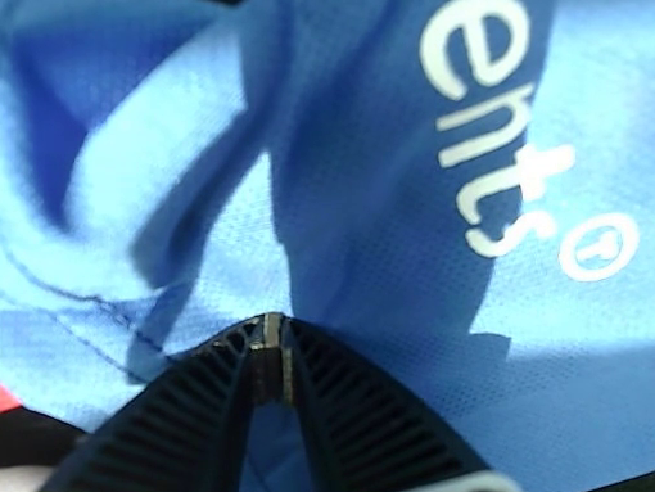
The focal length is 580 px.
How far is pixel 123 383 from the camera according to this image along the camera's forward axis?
0.12 m

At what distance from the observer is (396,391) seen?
0.336ft

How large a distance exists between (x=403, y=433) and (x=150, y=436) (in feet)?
0.13

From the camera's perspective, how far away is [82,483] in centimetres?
8.0

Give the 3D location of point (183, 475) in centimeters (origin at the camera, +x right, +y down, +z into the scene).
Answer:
(-2.1, 3.3, 8.4)

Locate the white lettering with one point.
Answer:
(484,138)

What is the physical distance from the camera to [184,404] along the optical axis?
0.10 meters

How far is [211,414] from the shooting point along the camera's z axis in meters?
0.10

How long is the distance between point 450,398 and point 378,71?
3.04 inches

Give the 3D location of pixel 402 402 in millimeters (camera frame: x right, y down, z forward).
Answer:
(13, 27, 99)

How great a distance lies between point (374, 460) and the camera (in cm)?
8.8

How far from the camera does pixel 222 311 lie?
122 mm

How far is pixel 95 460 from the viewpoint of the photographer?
0.09 m
